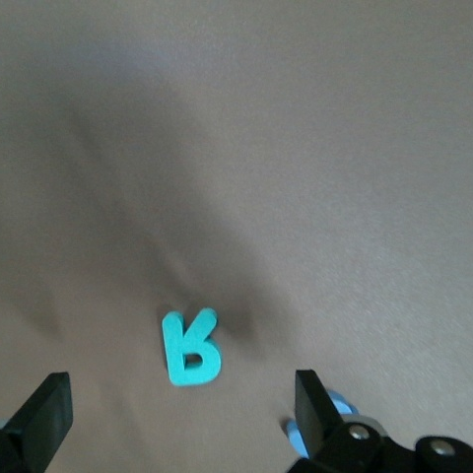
<question>How far must the end effector travel sideways and vertically to aim directly at the small blue foam letter at x=181, y=344? No need to be exact.</question>
<answer>Slide 2 mm to the left and 9 mm up.</answer>
<question>Estimate the camera's range to the small blue foam letter at x=181, y=344. No need to be exact.</question>
<answer>The camera is 177 mm from the small blue foam letter at x=181, y=344.</answer>
